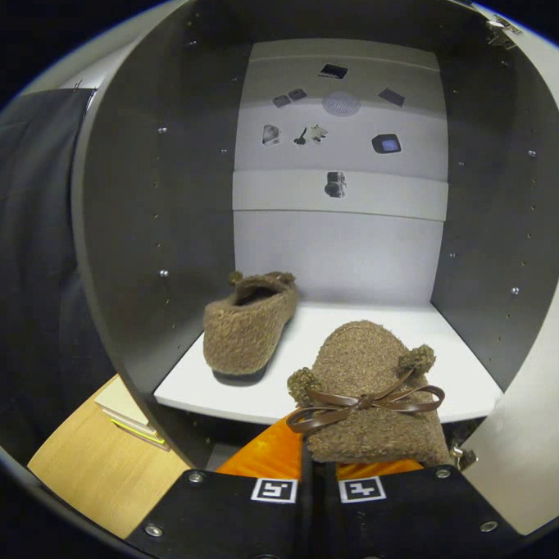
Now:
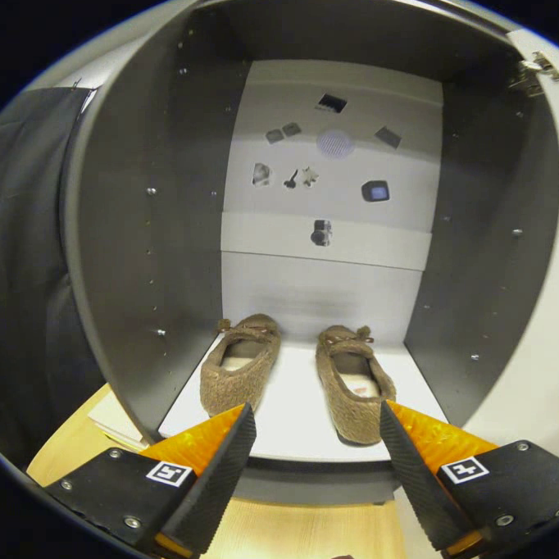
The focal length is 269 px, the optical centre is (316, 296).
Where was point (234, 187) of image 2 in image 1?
[244, 148]
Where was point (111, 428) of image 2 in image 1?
[121, 413]
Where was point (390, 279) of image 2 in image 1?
[411, 231]
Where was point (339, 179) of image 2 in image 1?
[349, 134]
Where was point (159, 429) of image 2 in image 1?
[155, 392]
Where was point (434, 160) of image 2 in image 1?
[440, 116]
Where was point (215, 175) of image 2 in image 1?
[224, 135]
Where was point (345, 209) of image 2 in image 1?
[357, 161]
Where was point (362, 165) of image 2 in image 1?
[370, 120]
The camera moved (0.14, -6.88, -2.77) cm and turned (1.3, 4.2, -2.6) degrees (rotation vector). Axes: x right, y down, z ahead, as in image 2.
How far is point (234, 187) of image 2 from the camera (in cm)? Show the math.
Match in image 1: (244, 148)
Lens distortion: too large to triangulate
Estimated depth ≈ 37.6 cm
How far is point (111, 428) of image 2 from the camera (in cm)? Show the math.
Match in image 1: (121, 413)
Lens distortion: too large to triangulate
Estimated depth ≈ 35.2 cm
